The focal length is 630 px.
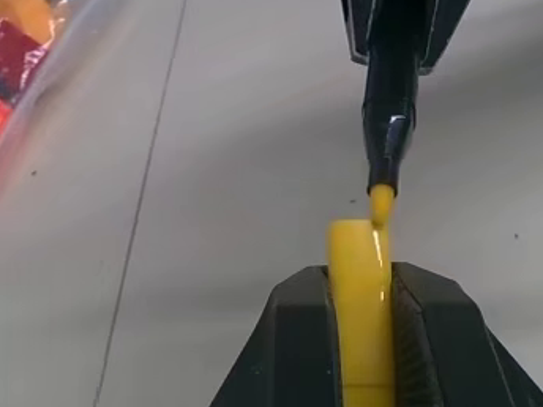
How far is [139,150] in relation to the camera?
0.326 meters

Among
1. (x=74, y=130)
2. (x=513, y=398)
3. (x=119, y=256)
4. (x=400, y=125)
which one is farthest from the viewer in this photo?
(x=74, y=130)

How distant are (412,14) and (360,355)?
0.208 feet

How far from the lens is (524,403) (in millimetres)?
64

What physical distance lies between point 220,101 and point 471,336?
0.875 ft

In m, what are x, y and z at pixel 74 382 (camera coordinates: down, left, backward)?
(0.072, 0.079, -0.251)

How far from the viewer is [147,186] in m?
0.306

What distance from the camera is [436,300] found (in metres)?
0.078

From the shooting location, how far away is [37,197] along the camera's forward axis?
1.094 ft

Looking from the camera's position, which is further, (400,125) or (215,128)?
(215,128)

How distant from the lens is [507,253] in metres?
0.209

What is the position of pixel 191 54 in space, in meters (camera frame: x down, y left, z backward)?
(-0.084, 0.044, -0.359)

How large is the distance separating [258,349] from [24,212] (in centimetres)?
28.6

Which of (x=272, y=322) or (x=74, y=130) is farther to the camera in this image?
(x=74, y=130)

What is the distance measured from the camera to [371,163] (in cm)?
10.6

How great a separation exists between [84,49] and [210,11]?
8.8cm

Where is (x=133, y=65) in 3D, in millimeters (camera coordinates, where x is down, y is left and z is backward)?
(-81, 81, -375)

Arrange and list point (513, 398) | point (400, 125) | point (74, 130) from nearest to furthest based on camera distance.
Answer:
point (513, 398)
point (400, 125)
point (74, 130)

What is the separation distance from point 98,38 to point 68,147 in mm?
93

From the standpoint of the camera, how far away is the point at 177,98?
0.340 m

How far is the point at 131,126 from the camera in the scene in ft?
1.116

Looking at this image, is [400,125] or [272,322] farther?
[400,125]

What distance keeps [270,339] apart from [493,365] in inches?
1.01
